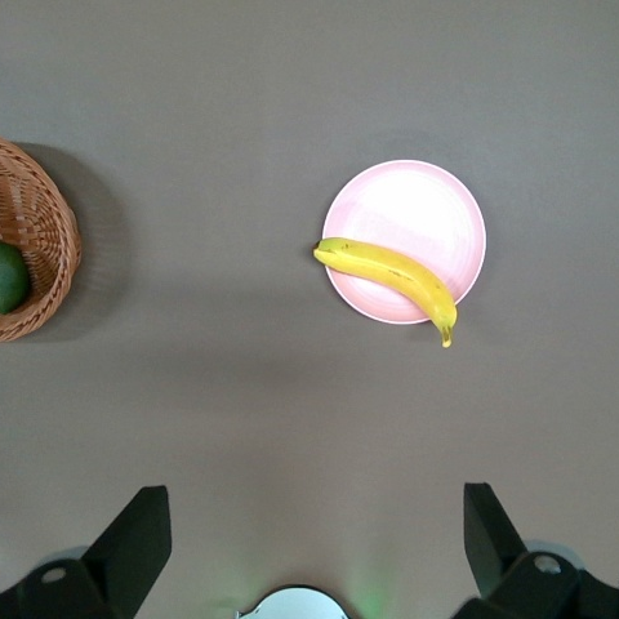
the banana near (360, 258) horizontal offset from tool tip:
Right 2.7 cm.
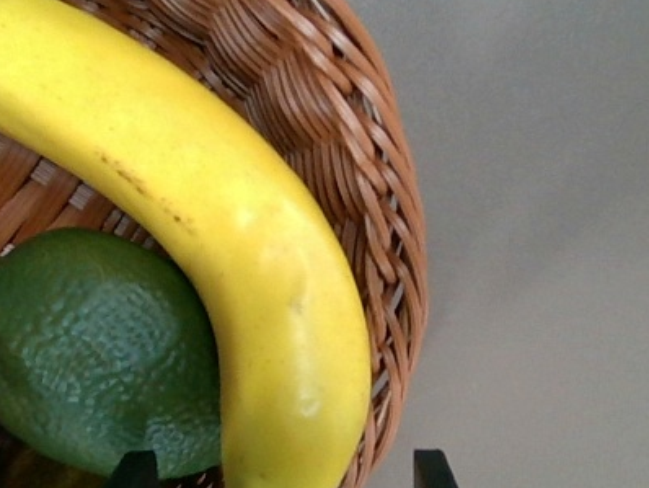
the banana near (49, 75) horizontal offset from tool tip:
Left 5.6 cm.
